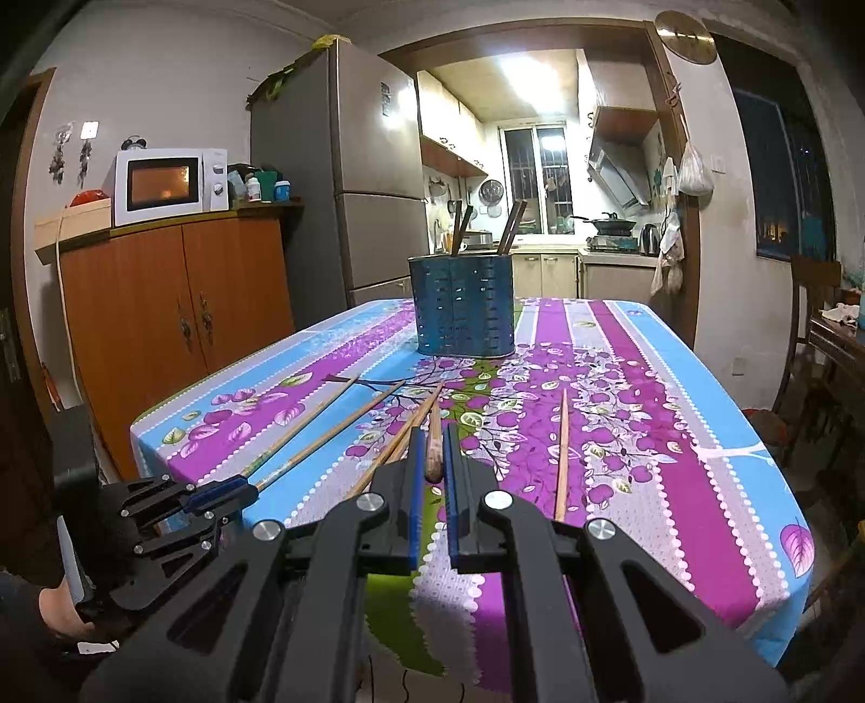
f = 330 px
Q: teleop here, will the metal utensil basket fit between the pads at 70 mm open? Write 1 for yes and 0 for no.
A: 0
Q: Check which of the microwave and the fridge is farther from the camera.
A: the fridge
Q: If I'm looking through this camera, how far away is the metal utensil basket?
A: 433 mm
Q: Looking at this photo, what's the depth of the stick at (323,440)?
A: 294 mm
